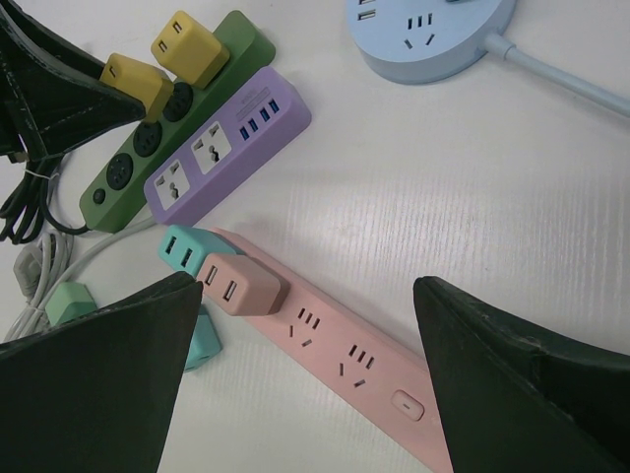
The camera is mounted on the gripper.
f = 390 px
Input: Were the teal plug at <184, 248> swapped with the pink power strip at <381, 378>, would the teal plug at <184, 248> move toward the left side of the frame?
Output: No
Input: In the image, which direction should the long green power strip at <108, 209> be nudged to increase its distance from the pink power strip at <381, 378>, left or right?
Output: Left
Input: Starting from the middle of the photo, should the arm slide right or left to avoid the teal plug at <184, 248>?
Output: Right
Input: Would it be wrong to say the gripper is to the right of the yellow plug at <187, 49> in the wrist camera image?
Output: No
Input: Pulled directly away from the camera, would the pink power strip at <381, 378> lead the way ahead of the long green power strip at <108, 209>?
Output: No
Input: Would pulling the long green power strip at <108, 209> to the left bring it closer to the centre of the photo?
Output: No
